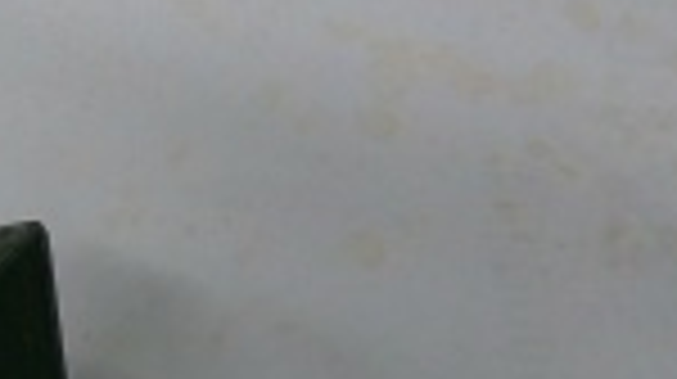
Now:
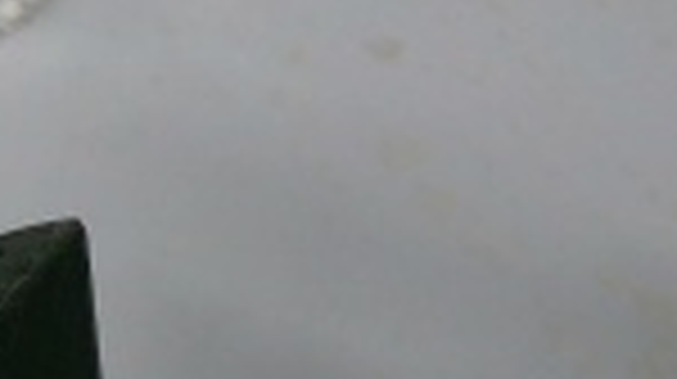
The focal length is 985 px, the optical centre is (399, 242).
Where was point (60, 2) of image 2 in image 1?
out of view
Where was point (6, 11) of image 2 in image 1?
out of view
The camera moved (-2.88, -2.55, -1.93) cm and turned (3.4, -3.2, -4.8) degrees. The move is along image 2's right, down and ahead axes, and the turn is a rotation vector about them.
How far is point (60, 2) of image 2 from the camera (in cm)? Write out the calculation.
Match in image 1: out of view, so can't triangulate
Estimated depth ≈ 17.0 cm
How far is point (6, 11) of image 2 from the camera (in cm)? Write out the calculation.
Match in image 1: out of view, so can't triangulate
Estimated depth ≈ 16.7 cm
